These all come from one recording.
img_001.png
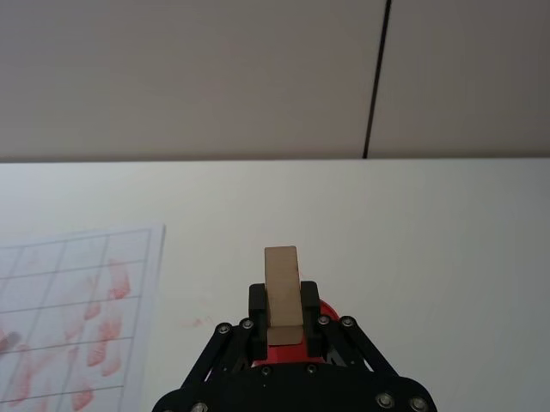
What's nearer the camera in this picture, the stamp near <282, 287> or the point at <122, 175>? The stamp near <282, 287>
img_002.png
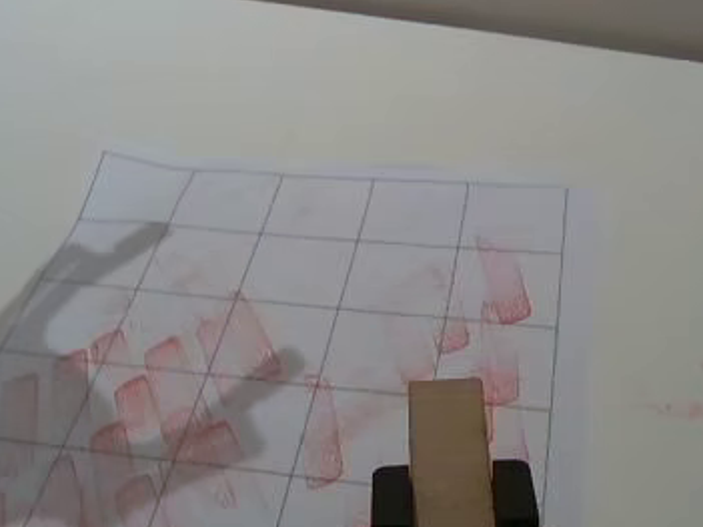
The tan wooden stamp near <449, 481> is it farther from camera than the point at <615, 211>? Nope
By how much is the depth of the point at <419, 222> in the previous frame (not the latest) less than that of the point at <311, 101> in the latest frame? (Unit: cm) 6.1 cm
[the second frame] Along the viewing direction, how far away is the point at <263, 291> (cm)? 29.9 cm
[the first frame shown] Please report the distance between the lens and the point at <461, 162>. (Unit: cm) 32.4 cm
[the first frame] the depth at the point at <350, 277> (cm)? 26.4 cm
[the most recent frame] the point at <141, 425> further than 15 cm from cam Yep
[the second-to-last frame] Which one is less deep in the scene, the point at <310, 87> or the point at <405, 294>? The point at <405, 294>
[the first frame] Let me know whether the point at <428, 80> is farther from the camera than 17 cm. Yep
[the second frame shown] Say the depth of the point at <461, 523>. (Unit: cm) 15.8 cm
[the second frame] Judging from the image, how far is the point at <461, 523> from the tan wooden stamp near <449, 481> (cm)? 0.9 cm
